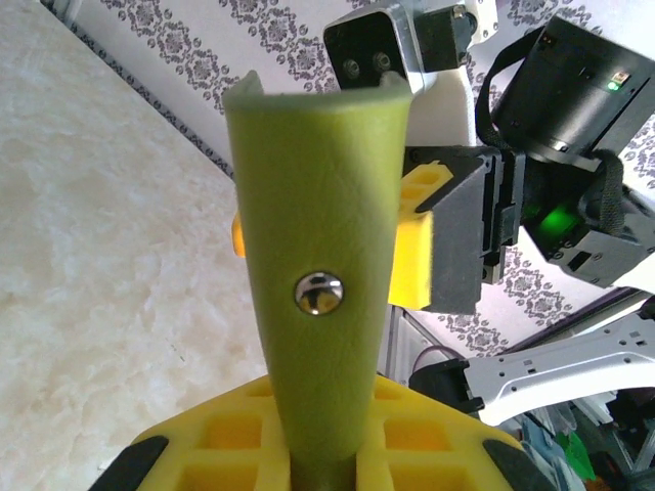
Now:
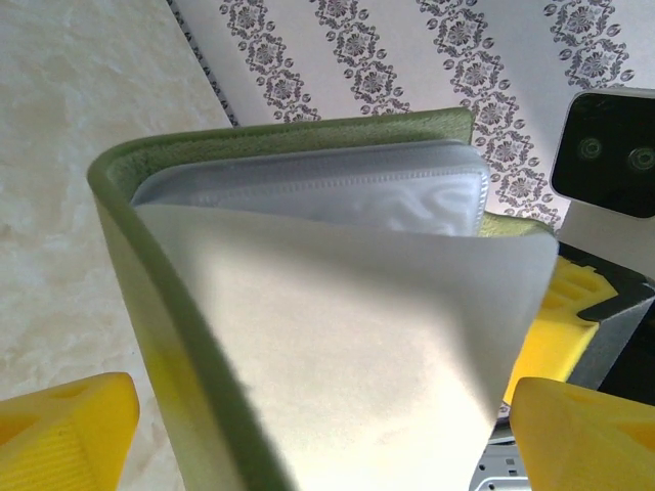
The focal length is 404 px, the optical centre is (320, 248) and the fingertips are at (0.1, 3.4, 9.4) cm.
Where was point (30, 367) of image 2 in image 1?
[62, 400]
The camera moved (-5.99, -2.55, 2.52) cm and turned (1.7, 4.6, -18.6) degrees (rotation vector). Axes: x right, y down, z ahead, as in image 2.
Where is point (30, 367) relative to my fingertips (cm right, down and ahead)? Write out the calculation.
In image 1: (62, 400)
Lens distortion: small
With the camera's turn undone = (62, 400) rotated by (-1.7, -4.6, 18.6) degrees = (-29, 321)
Disparity in x = -29 - 30 = -59 px
Pixels from centre = -29 - 320 = -349 px
Depth = (focal length · move right - pixels from centre · move ahead) / disparity = (404 · (-5.99) - (-349) · 2.52) / (-59) = (-2419.96 - (-879.48)) / (-59) = -1540.48 / (-59) = 26.1 cm
Right of the camera ≈ -19.1 cm
Down from the camera ≈ 7.8 cm
From the fingertips = (right, down, depth) - fingertips = (-19.1, 7.8, 26.1) - (0.1, 3.4, 9.4) = (-19.2, 4.4, 16.7) cm
Would closing now pinch that exact spot? no
